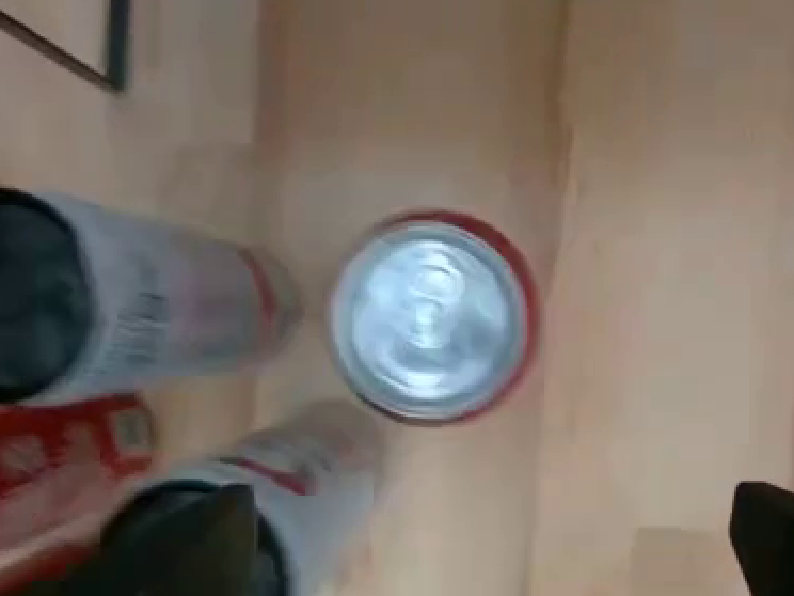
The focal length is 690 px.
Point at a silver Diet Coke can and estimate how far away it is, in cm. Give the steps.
Pixel: (80, 300)
Opposite edges: (102, 208), (102, 391)
Apparent span = 391 - 208 = 183 px
Real span ≈ 4.9 cm
Distance from the camera = focal length · real span / apparent span = 690 · 4.9 / 183 = 18.5 cm
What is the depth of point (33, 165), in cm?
32.7
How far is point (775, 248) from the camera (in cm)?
29.8
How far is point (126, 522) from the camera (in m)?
0.175
